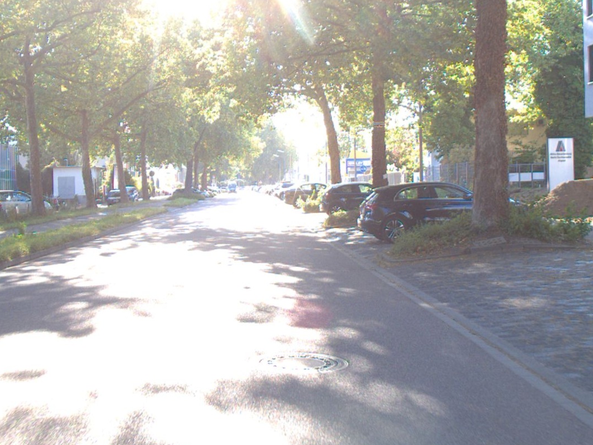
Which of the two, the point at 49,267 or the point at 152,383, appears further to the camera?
the point at 49,267

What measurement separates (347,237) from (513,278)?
37.1 ft

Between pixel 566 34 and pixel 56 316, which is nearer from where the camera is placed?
pixel 56 316

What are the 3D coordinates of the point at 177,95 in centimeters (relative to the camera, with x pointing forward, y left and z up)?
(6179, 827, 835)

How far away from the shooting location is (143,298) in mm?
11751

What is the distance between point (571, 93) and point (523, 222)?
5914 cm

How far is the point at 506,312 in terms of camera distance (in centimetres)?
1025

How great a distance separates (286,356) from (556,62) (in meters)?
70.1

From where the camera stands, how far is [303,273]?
15.2 m

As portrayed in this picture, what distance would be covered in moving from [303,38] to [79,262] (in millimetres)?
18814

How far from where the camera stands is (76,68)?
4442cm

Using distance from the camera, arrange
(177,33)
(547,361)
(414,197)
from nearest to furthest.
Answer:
1. (547,361)
2. (414,197)
3. (177,33)

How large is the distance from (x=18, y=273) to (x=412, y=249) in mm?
7483

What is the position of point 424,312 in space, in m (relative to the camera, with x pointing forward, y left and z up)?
(10.65, -1.50, -1.00)

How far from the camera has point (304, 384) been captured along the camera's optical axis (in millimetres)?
6897

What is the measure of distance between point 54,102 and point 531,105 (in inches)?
1621

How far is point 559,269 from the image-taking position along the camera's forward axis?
13.9 m

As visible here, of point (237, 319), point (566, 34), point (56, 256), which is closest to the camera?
point (237, 319)

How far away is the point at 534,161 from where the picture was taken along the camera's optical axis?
78.2m

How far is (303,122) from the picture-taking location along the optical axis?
52.6 meters

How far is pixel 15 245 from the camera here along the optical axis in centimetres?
2007

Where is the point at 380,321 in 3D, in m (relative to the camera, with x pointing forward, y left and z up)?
(9.84, -0.91, -1.03)

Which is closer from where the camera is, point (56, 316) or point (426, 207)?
point (56, 316)
